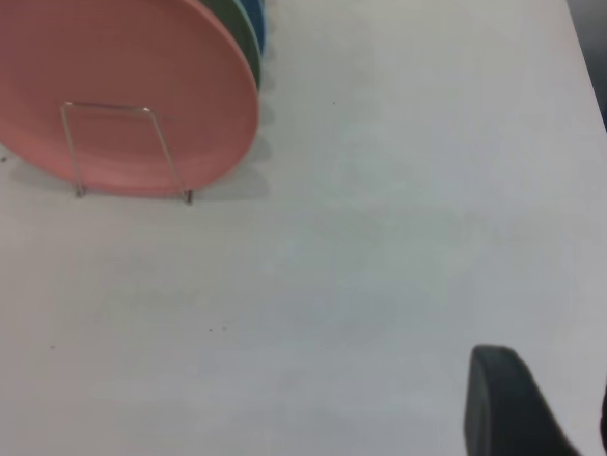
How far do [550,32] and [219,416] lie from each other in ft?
1.597

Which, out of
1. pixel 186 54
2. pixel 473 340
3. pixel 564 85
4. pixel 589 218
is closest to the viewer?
pixel 186 54

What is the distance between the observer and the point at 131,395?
0.418m

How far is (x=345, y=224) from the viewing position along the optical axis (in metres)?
0.499

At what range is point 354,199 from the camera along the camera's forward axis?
1.679 feet

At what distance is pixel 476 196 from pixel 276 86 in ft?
0.664

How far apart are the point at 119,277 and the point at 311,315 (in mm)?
142

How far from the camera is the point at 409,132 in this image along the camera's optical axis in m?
0.553

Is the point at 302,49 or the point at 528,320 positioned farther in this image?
the point at 302,49

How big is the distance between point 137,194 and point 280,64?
0.615 feet

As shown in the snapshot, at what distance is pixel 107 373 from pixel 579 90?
0.477m

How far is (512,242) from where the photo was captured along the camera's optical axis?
0.499 m

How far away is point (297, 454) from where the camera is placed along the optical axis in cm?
40.4

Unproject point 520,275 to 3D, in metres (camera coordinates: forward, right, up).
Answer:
(0.484, 0.166, -0.037)

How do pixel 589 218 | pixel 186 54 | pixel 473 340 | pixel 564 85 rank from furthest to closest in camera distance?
pixel 564 85
pixel 589 218
pixel 473 340
pixel 186 54

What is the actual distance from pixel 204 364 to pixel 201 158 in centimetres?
15.5

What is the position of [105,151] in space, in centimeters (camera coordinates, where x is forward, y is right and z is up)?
(48.5, -15.1, 5.9)

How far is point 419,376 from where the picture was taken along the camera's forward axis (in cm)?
43.7

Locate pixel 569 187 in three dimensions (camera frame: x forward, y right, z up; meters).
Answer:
(0.531, 0.222, 0.034)

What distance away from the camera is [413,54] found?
60.4 cm

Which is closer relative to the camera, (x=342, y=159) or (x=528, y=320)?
(x=528, y=320)

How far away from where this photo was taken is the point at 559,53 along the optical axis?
61.6 centimetres
